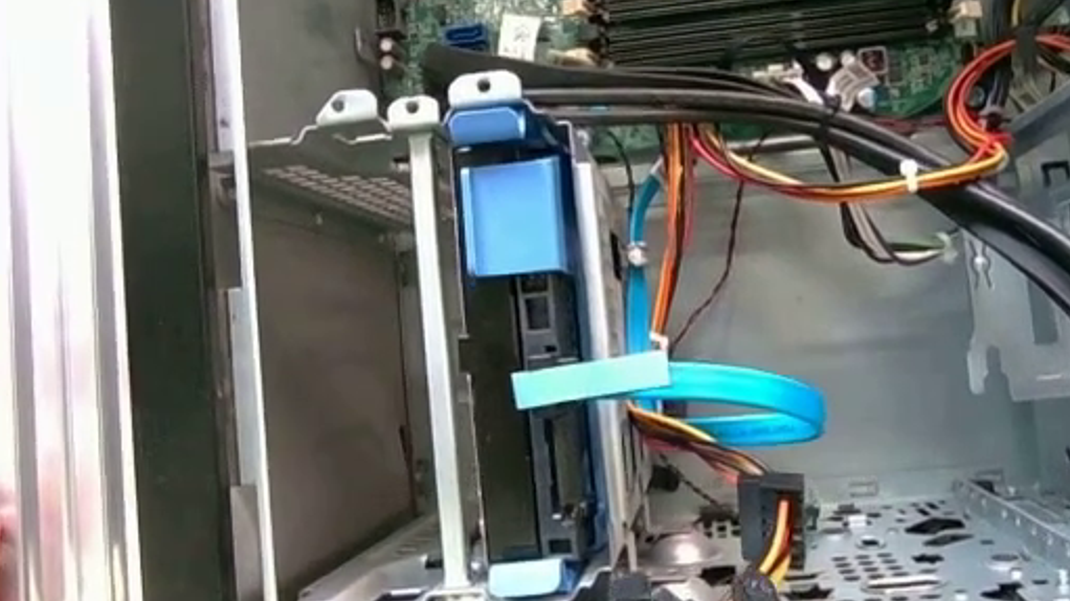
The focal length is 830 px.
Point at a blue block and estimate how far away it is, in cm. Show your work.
Location: (514, 231)
Opposite edges: (510, 164), (519, 273)
Span in the image = sqrt((519 - 510)^2 + (273 - 164)^2) = 109 px
Real span: about 2.6 cm
Depth = focal length * real span / span in the image = 830 * 2.6 / 109 = 19.8 cm
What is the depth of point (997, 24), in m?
0.319
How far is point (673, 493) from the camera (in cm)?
33.7
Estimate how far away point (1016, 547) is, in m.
0.247
